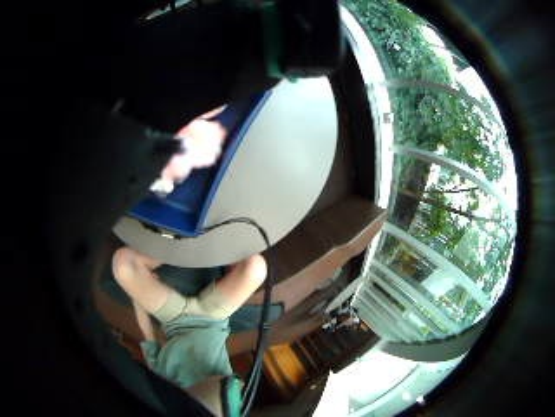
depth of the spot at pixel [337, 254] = 947mm
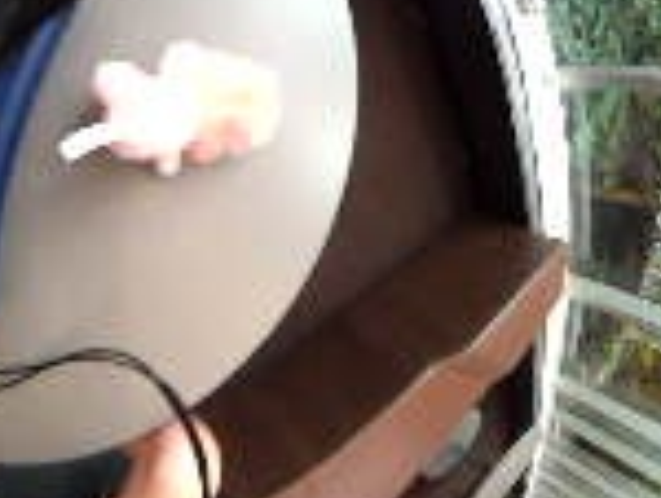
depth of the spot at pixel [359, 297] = 1159mm
